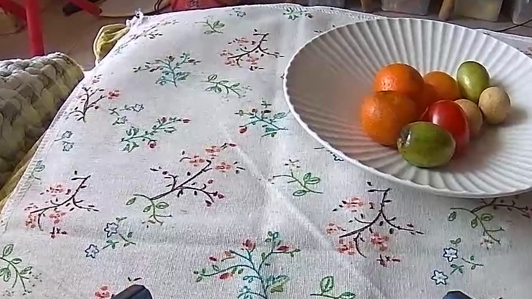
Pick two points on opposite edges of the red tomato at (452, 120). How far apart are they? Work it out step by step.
Physical size: about 3.2 cm
Opposite edges: (433, 103), (470, 137)
Apparent size = sqrt((470 - 433)^2 + (137 - 103)^2) = 50 px
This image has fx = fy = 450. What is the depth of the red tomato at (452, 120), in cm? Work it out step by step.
Distance = focal length * physical size / apparent size = 450 * 3.2 / 50 = 28.8 cm
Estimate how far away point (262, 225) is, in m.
0.254
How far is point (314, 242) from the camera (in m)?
0.245
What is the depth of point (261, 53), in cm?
38.7
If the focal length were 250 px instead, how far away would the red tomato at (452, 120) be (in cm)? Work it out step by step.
Distance = focal length * physical size / apparent size = 250 * 3.2 / 50 = 16.0 cm
